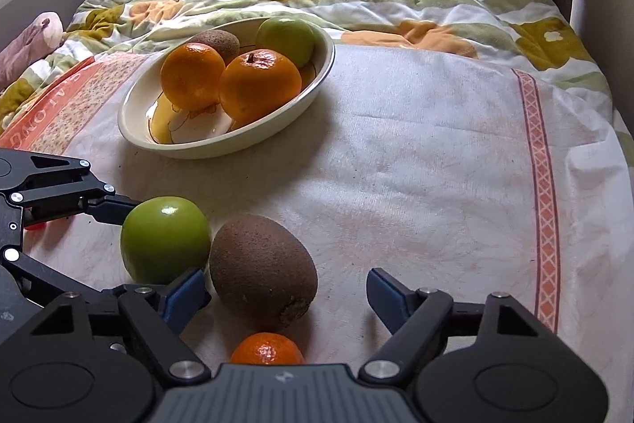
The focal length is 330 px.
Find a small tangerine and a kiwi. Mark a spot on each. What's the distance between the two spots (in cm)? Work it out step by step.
Small tangerine: pixel (268, 349), depth: about 13.3 cm
Kiwi: pixel (261, 270), depth: about 13.8 cm
Difference in the image plane: about 3.5 cm
Depth difference = 13.8 - 13.3 = 0.5 cm
Straight-line distance = sqrt(difference in the image plane^2 + depth difference^2) = sqrt(3.5^2 + 0.5^2) = 3.5 cm
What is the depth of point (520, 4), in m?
0.606
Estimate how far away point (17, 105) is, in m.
0.851
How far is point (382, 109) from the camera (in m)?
0.249
